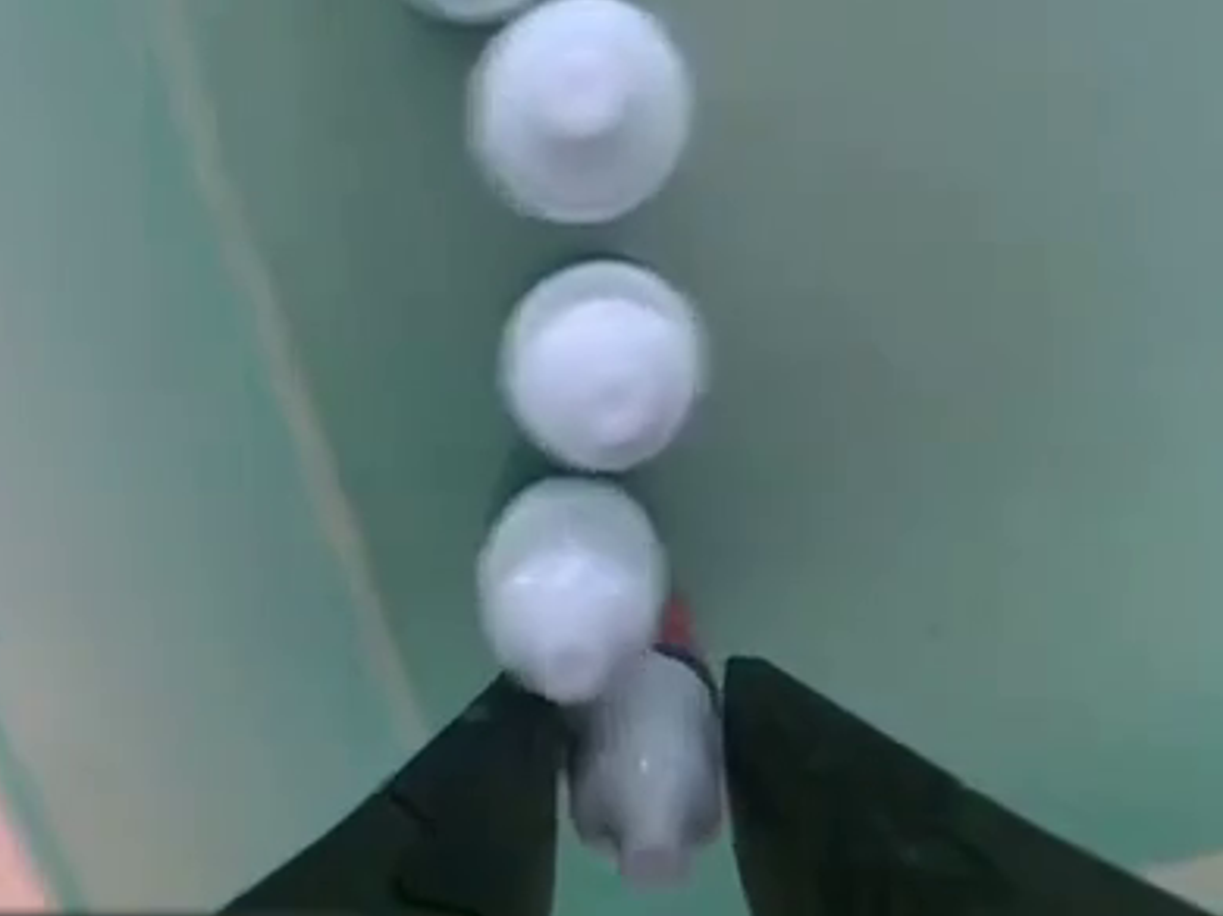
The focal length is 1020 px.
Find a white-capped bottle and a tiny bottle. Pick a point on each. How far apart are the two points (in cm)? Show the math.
White-capped bottle: pixel (569, 559), depth ≈ 10.0 cm
Tiny bottle: pixel (647, 795), depth ≈ 10.1 cm
Difference in the image plane ≈ 2.5 cm
Depth difference = 10.1 − 10.0 = 0.1 cm
Straight-line distance = √(difference in the image plane² + depth difference²) = √(2.5² + 0.1²) = 2.5 cm
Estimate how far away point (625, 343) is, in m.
0.094
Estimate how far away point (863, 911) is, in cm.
7.0
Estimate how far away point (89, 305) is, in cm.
12.3
